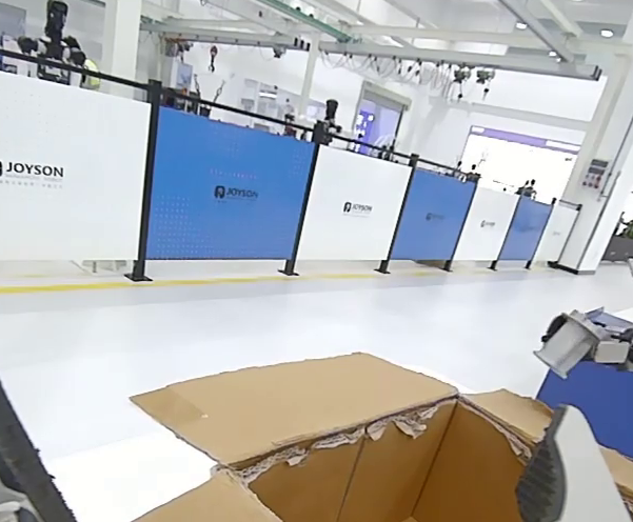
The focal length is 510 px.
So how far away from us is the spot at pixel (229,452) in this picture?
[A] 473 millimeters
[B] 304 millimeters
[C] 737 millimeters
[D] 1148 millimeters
B

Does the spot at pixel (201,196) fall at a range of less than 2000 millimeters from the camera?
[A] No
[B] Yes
A

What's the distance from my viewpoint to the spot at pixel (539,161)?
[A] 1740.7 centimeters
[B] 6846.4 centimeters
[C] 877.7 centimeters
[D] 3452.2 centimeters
C

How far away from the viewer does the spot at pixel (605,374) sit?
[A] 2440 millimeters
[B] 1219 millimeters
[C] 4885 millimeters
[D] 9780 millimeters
B

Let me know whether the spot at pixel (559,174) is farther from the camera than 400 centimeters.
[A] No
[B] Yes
B

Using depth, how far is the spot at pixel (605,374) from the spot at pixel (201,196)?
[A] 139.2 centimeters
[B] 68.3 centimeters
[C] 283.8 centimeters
C

